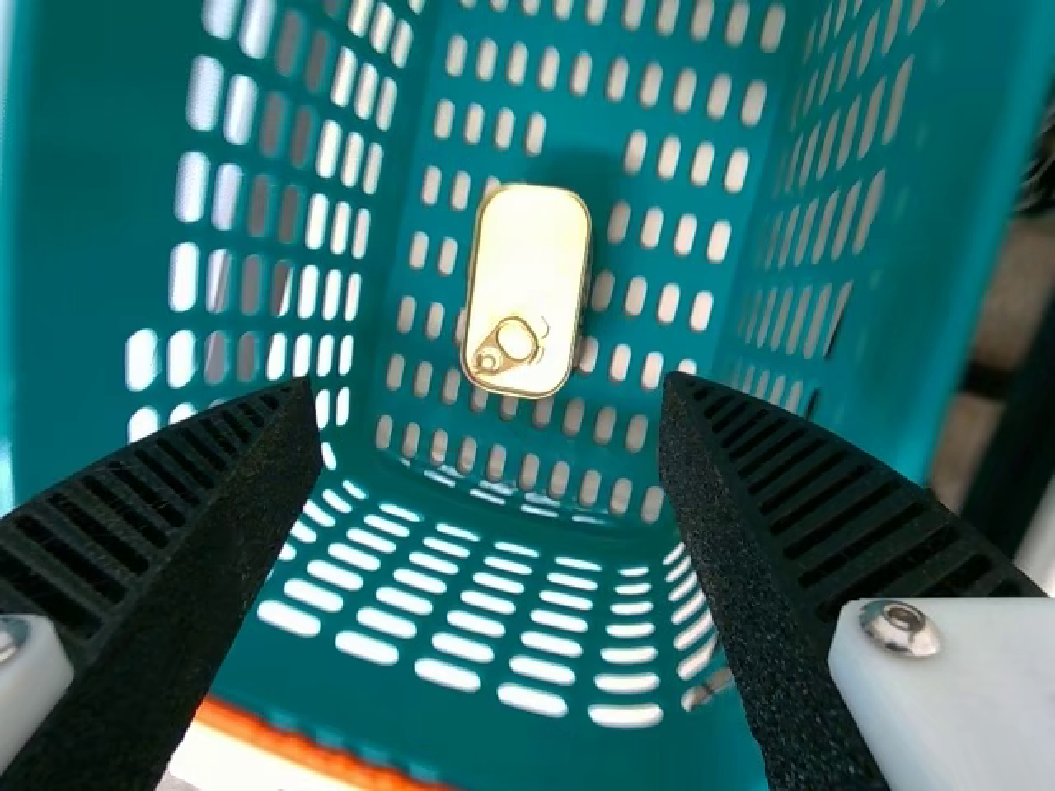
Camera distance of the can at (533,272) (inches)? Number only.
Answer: 12.4
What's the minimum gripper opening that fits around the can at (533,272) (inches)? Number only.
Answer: 2.3
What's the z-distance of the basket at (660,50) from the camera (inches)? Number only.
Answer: 13.4
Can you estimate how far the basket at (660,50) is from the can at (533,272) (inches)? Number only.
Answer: 5.6
